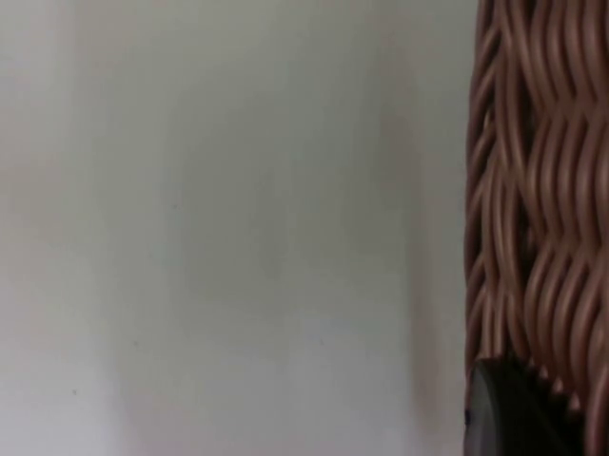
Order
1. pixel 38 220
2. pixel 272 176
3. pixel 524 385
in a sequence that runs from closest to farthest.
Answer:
pixel 524 385, pixel 38 220, pixel 272 176

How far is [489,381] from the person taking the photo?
0.13 meters

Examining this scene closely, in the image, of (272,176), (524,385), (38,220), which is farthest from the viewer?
(272,176)

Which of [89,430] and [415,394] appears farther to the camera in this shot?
[415,394]

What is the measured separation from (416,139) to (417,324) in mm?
67

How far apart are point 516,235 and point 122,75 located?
0.387 feet

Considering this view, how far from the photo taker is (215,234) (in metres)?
0.18

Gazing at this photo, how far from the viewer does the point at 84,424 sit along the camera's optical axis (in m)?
0.17

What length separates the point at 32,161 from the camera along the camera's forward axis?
162 millimetres

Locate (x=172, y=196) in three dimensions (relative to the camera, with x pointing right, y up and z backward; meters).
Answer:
(-0.041, 0.013, -0.177)

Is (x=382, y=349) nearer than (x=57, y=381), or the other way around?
(x=57, y=381)

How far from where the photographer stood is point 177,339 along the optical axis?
179 millimetres

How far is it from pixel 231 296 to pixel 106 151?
58 millimetres

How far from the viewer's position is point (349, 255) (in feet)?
0.66

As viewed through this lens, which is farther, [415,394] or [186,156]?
[415,394]

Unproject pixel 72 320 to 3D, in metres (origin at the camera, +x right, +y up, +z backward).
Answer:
(-0.067, -0.023, -0.167)

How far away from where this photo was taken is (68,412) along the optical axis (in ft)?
0.55

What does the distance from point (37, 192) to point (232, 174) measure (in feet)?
0.18

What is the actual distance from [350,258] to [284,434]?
0.06 metres

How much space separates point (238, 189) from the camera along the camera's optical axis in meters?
0.18

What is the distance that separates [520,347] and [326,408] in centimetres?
8.3

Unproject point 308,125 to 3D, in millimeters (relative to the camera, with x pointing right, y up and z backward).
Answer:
(0, 38, -194)

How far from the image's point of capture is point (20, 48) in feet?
0.53
